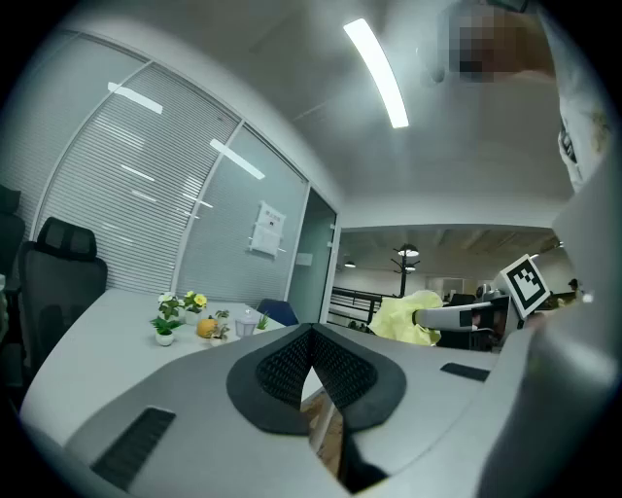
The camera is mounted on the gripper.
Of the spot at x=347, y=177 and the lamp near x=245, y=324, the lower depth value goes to the lamp near x=245, y=324.
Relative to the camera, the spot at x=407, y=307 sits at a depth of 0.6 feet.
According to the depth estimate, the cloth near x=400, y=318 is 0.5 feet from the camera.
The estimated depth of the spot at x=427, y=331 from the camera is 0.5 feet.
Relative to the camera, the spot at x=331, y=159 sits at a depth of 7.6 feet.
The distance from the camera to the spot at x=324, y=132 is 6.1 feet.
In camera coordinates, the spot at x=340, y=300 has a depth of 9.7 feet.
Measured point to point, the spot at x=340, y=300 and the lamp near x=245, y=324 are 9.2 feet apart.
